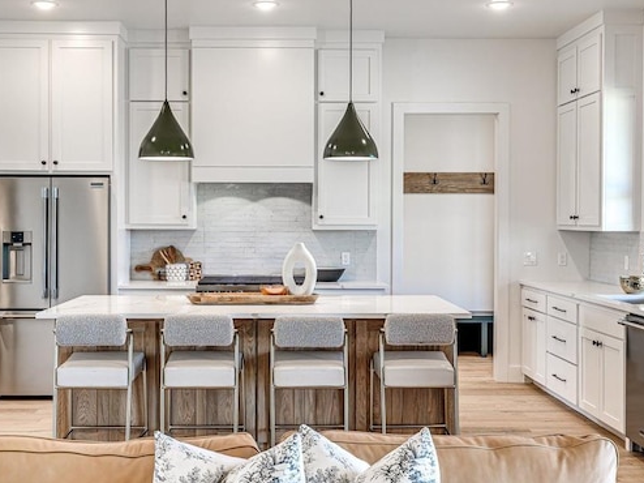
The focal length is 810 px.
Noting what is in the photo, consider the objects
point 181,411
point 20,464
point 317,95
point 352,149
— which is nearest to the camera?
point 20,464

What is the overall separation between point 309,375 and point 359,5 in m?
2.81

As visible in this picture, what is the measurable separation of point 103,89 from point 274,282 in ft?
6.54

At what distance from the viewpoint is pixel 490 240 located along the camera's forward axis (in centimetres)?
854

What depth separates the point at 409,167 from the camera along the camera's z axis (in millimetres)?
8452

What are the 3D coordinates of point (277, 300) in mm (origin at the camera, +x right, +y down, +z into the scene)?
(-266, 351, 4765)

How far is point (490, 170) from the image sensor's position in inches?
334

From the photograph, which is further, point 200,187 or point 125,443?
point 200,187

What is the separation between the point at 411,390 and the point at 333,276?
2.01 meters

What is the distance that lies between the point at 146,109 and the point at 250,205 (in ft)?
3.84

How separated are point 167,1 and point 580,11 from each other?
2.93 m

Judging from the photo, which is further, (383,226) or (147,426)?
(383,226)

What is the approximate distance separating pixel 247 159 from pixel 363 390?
2.45 metres

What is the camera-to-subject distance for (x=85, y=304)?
4.77 m

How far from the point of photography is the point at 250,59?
6.38m

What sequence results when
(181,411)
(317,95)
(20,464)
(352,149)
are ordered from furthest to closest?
(317,95) → (352,149) → (181,411) → (20,464)

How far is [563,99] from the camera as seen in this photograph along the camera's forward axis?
6.63 meters

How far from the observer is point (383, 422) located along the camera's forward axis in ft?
14.0

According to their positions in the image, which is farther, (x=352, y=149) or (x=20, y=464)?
(x=352, y=149)

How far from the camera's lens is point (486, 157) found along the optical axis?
850 centimetres

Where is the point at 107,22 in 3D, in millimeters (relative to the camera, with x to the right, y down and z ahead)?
(-1641, -1670, 6168)

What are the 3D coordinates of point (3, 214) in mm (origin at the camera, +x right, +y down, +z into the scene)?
(-2427, -204, 6083)

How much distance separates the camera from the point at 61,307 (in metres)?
4.65
